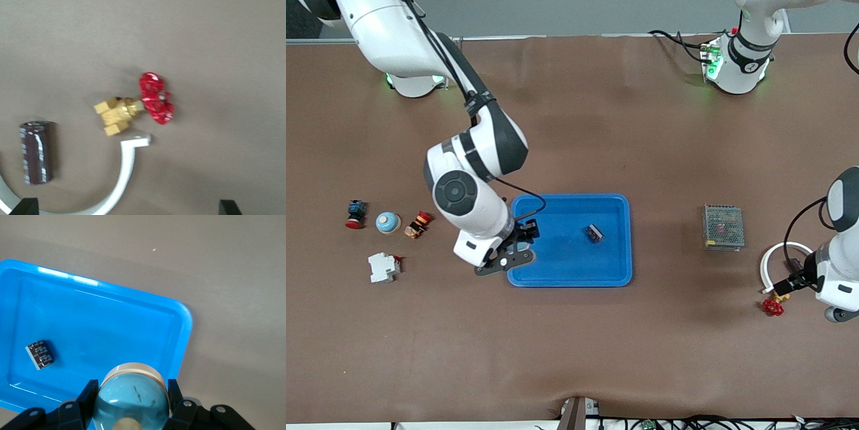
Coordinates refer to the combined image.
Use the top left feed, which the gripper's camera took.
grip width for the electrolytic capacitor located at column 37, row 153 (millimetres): 27
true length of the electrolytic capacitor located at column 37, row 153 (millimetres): 64
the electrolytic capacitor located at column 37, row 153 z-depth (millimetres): 306
